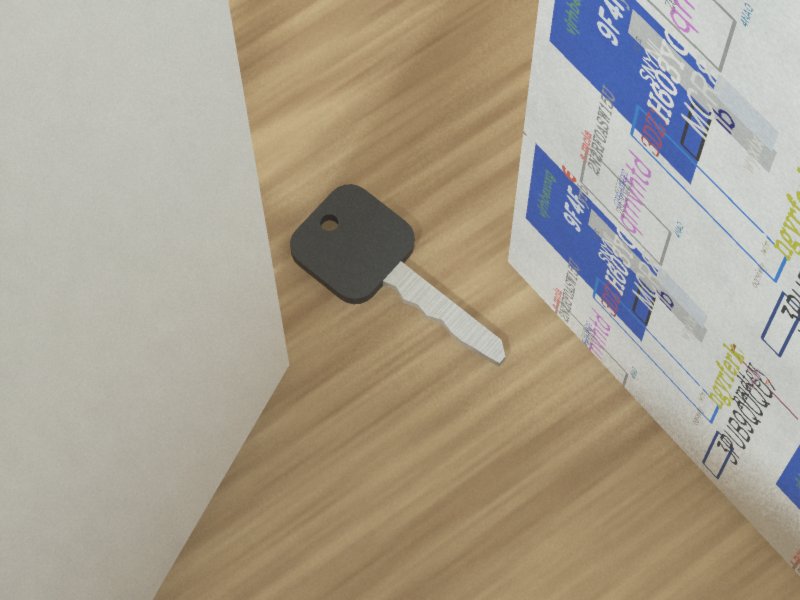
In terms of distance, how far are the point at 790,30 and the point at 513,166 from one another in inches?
6.97

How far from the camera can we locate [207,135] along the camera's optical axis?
0.972 feet

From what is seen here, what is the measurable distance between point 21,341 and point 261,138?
185 millimetres

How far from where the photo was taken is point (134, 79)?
25.7 centimetres

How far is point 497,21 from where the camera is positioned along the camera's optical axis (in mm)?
452

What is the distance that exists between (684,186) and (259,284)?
0.09 meters

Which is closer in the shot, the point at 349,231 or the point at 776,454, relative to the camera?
the point at 776,454

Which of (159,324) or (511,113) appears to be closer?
(159,324)

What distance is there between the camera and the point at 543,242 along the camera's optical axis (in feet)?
1.32

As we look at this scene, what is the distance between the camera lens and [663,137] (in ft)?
1.05

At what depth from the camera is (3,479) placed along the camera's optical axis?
281 mm

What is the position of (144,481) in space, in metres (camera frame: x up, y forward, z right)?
(-0.033, 0.352, -0.046)

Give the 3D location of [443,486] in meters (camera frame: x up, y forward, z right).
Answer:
(-0.039, 0.411, 0.009)

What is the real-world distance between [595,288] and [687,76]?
0.330 feet

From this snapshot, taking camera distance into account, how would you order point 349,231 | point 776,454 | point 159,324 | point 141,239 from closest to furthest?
point 141,239, point 159,324, point 776,454, point 349,231

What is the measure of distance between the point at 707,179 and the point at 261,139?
0.15 meters

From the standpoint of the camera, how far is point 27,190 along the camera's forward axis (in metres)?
0.24

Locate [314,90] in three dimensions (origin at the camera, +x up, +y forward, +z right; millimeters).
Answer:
(48, 446, -19)

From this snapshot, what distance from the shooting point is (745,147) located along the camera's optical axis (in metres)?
0.30

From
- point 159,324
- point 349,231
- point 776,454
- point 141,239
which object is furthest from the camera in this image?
point 349,231

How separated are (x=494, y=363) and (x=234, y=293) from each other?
86 mm

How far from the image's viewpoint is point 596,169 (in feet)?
1.16

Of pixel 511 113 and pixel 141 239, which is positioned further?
pixel 511 113
